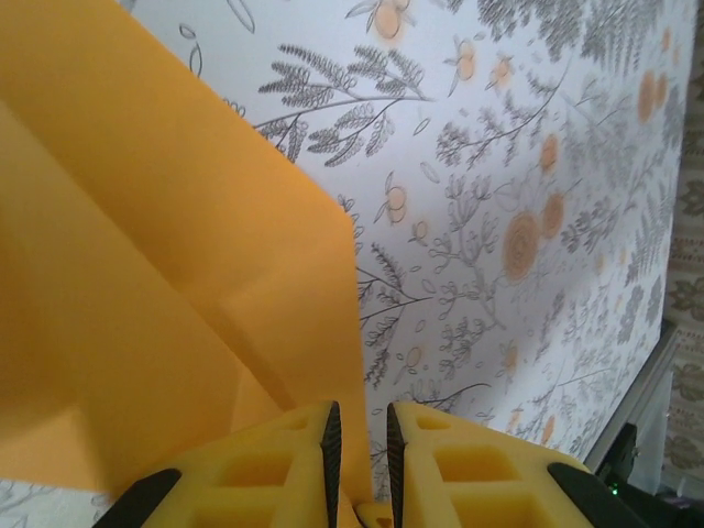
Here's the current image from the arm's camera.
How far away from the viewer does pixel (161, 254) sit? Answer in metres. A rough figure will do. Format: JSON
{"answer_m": 0.11}
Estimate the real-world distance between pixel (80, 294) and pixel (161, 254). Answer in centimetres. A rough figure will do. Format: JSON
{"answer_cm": 2}
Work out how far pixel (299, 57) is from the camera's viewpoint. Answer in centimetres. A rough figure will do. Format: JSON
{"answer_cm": 12}
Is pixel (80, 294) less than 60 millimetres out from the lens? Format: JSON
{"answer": false}
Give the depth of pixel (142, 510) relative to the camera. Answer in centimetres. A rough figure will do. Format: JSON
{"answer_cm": 5}
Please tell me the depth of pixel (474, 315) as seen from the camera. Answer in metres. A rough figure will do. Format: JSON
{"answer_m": 0.21}
